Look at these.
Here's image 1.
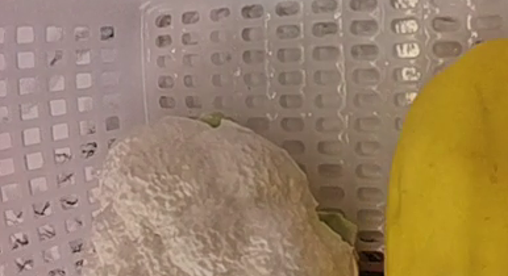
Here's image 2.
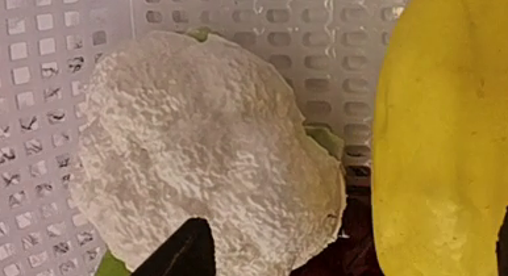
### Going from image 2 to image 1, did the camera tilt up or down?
Up.

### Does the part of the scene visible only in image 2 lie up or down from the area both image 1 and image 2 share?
Down.

